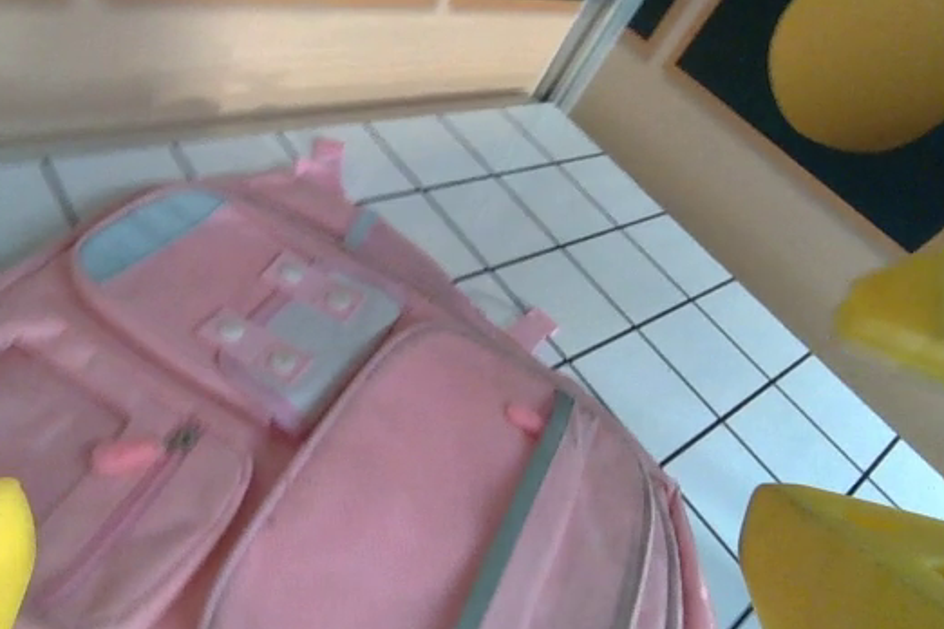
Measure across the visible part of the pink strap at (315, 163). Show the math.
True size ≈ 3.9 cm
Edges: (297, 162), (340, 165)
Size in pixels = √((340 − 297)² + (165 − 162)²) = 43 px
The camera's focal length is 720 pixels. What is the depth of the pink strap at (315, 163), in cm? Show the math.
Distance = focal length × true size ÷ size in pixels = 720 × 3.9 ÷ 43 = 65.3 cm
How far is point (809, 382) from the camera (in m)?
0.659
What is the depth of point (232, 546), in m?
0.292
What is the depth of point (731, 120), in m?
0.773
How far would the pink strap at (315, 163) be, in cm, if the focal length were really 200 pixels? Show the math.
Distance = focal length × true size ÷ size in pixels = 200 × 3.9 ÷ 43 = 18.1 cm
